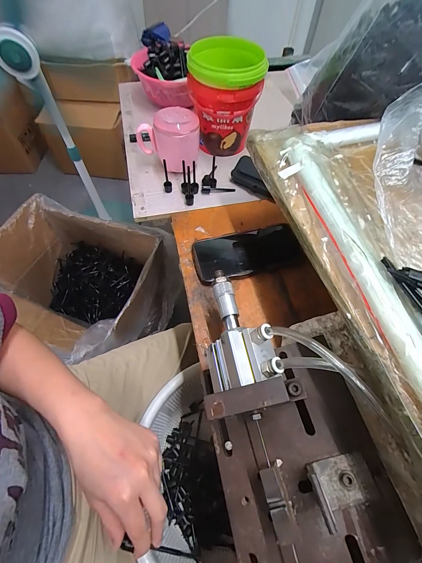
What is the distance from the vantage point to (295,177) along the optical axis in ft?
0.936

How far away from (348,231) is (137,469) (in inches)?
11.39

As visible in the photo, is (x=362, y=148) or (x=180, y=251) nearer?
(x=362, y=148)

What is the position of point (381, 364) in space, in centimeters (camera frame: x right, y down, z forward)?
(12.4, 6.0, 18.8)

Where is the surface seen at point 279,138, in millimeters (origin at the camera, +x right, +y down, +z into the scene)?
(85, -178, 321)

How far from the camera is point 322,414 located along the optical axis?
0.256 meters

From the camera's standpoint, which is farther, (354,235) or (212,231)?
(212,231)

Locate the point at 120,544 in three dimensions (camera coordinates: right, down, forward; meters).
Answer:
(-0.087, 0.255, 0.250)

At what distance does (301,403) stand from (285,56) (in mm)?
956

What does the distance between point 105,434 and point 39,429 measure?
6.63 inches

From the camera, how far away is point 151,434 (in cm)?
27.4

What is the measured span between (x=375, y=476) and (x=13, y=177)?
2.018 meters

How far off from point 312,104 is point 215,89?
160 millimetres

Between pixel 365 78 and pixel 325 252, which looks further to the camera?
pixel 365 78

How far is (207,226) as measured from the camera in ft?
1.450

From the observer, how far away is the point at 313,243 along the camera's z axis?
24.8 cm

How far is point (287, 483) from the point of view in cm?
23.8

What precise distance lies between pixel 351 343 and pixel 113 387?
0.381 m

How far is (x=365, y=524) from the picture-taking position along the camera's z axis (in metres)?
0.213

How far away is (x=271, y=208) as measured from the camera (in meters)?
0.458

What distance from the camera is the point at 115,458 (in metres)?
0.240

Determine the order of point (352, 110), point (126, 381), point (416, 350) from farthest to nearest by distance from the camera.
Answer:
point (126, 381)
point (352, 110)
point (416, 350)

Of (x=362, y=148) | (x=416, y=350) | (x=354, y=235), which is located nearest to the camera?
(x=416, y=350)
